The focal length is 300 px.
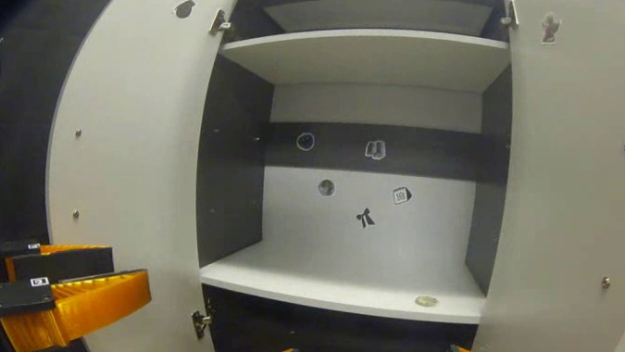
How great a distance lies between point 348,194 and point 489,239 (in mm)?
328

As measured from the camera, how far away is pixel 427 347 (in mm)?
458

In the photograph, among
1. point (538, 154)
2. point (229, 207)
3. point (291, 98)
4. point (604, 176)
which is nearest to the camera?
point (604, 176)

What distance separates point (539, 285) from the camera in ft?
0.64

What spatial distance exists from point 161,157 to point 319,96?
1.388 ft

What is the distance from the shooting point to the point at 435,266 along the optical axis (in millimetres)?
546

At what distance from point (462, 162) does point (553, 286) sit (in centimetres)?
45.8

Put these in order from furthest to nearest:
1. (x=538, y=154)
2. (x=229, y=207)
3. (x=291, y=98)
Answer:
1. (x=291, y=98)
2. (x=229, y=207)
3. (x=538, y=154)

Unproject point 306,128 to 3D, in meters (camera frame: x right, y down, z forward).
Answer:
(-0.018, -0.128, 0.694)

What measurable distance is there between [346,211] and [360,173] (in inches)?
4.03

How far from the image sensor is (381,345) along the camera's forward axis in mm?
481

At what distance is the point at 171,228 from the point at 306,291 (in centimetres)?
22.4

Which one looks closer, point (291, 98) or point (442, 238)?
point (442, 238)

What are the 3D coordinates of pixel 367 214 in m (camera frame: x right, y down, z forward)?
(0.122, 0.097, 0.648)

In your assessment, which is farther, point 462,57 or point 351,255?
point 351,255

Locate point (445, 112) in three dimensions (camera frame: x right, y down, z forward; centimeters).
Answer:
(28.7, -17.2, 60.3)

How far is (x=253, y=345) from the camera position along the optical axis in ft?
1.56

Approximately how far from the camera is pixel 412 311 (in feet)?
1.05

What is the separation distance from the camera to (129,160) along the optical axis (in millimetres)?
312

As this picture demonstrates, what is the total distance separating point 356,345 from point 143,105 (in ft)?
1.92

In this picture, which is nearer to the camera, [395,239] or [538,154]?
[538,154]

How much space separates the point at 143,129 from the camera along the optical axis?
33.0cm

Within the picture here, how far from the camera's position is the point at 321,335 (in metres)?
0.52
